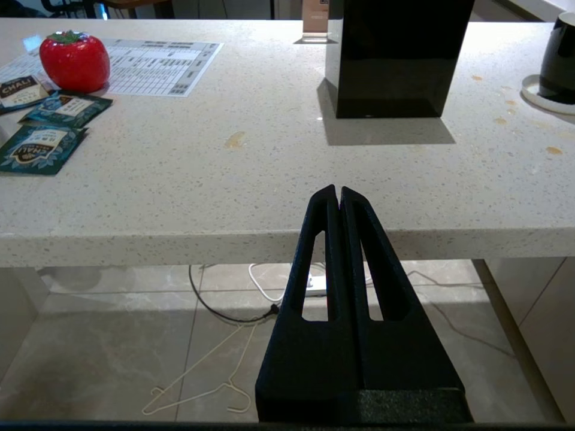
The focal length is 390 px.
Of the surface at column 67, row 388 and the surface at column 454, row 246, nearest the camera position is the surface at column 454, row 246.
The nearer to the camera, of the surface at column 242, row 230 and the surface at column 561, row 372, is the surface at column 242, row 230.
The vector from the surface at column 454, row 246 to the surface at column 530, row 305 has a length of 94 cm.
